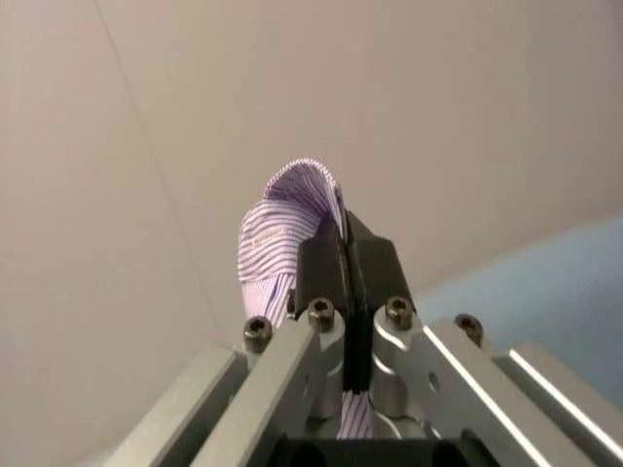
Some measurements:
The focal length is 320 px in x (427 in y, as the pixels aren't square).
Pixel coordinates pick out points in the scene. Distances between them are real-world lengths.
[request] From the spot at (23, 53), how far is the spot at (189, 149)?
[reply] 13.8 inches
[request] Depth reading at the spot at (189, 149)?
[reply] 22.9 inches
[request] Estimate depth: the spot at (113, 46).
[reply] 22.3 inches
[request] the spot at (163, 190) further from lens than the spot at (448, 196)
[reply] yes
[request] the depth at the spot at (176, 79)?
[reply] 22.2 inches
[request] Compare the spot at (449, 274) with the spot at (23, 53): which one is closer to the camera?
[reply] the spot at (449, 274)
